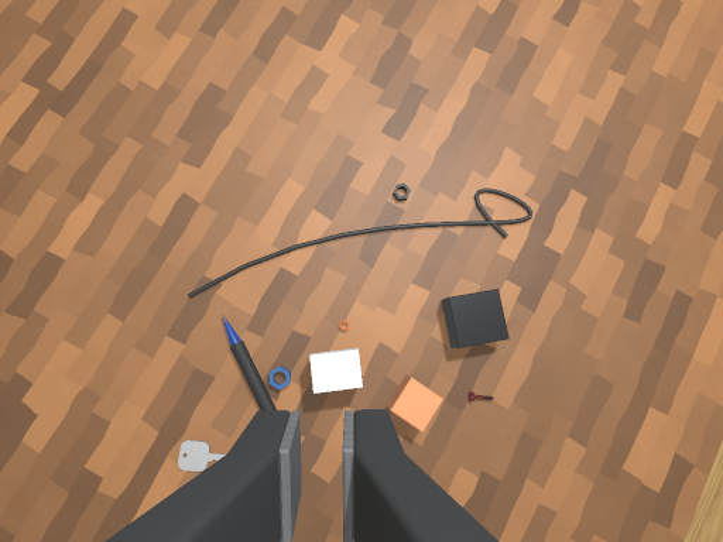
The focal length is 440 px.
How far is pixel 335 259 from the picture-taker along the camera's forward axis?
18.21 inches

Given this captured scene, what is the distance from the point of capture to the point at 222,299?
0.45m

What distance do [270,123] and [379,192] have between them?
14.0 cm

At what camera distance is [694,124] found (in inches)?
20.00

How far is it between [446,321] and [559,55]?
0.34m

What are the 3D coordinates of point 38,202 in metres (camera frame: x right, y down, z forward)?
(-0.330, -0.070, 0.454)

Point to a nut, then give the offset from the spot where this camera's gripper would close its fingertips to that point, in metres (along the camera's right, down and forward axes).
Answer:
(274,383), offset (-0.075, 0.064, 0.320)

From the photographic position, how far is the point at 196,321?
0.45 m

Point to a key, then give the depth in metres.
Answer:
(196, 456), 0.424 metres

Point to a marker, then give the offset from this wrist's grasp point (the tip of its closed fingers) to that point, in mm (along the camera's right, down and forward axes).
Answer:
(249,369), offset (-99, 50, 318)

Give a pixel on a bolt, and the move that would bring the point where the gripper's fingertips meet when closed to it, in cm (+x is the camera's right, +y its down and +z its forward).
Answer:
[479, 397], offset (12.7, 8.1, 33.3)

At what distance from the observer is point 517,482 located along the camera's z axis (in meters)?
0.44

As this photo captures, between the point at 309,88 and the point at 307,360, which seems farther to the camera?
the point at 309,88

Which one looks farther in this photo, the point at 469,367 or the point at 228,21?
the point at 228,21

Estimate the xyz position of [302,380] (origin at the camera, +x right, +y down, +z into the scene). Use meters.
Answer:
(-0.058, 0.109, 0.443)

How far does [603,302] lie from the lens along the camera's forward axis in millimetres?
472

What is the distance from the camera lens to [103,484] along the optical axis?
1.374 feet

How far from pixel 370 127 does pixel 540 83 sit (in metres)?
0.20

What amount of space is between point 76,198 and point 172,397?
227 mm

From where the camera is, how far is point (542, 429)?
44.9 centimetres

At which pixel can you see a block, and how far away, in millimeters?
(335, 370), 398 millimeters
